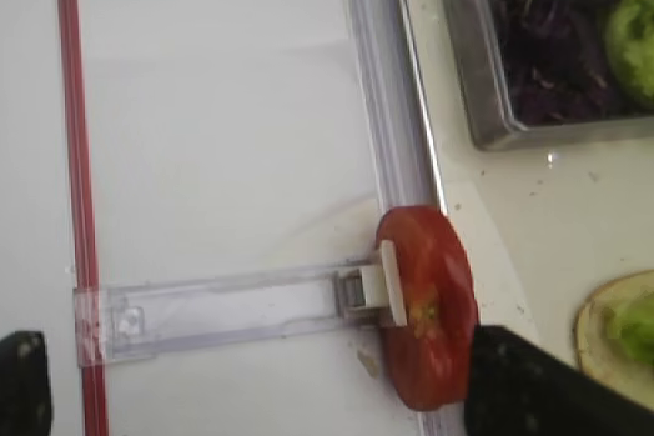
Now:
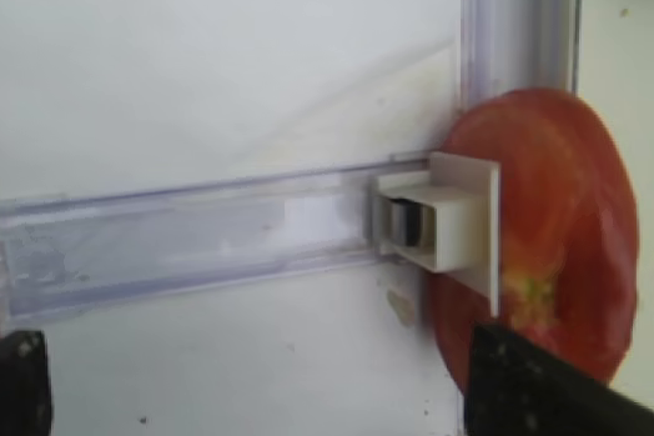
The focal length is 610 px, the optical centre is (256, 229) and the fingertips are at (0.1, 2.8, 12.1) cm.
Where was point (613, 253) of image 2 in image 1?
[457, 278]
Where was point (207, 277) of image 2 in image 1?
[236, 335]
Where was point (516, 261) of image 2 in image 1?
[413, 298]
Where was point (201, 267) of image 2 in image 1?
[232, 327]
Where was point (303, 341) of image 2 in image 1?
[302, 384]
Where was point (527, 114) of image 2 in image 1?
[402, 213]
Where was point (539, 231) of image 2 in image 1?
[415, 274]
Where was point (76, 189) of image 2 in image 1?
[156, 278]
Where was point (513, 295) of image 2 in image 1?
[414, 319]
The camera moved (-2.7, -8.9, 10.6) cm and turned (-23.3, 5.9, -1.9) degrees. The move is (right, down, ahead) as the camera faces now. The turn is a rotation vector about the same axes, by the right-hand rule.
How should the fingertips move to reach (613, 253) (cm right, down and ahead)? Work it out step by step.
Same point in image 1: (457, 278)
Lens distortion: small
With the camera's turn undone = (457, 278) rotated by (23.3, -5.9, 1.9) degrees = (399, 31)
Shift in y = 31 - 253 = -222 px
Pixels from centre = 31 - 229 = -198 px
Depth = (focal length × move down - pixels from centre × move ahead) / shift = (610 × (-8.9) - (-198) × 10.6) / (-222) = (-5429 - (-2098.8)) / (-222) = -3330.2 / (-222) = 15.0 cm
Right of the camera = (x - centre x) × depth / focal length = (613 - 256) × 15.0 / 610 = 8.8 cm
Down from the camera = (y - centre y) × depth / focal length = (253 - 229) × 15.0 / 610 = 0.6 cm
From the fingertips = (right, down, depth) - fingertips = (8.8, 0.6, 15.0) - (0.1, 2.8, 12.1) = (8.7, -2.2, 2.9) cm
Between the fingers? no
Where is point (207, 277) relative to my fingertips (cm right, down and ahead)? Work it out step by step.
Same point in image 1: (236, 335)
Lens distortion: small
With the camera's turn undone = (236, 335) rotated by (23.3, -5.9, 1.9) degrees = (172, 81)
Shift in y = 81 - 277 = -196 px
Pixels from centre = 81 - 229 = -148 px
Depth = (focal length × move down - pixels from centre × move ahead) / shift = (610 × (-8.9) - (-148) × 10.6) / (-196) = (-5429 - (-1568.8)) / (-196) = -3860.2 / (-196) = 19.7 cm
Right of the camera = (x - centre x) × depth / focal length = (207 - 256) × 19.7 / 610 = -1.6 cm
Down from the camera = (y - centre y) × depth / focal length = (277 - 229) × 19.7 / 610 = 1.6 cm
From the fingertips = (right, down, depth) - fingertips = (-1.6, 1.6, 19.7) - (0.1, 2.8, 12.1) = (-1.7, -1.2, 7.6) cm
Between the fingers? no
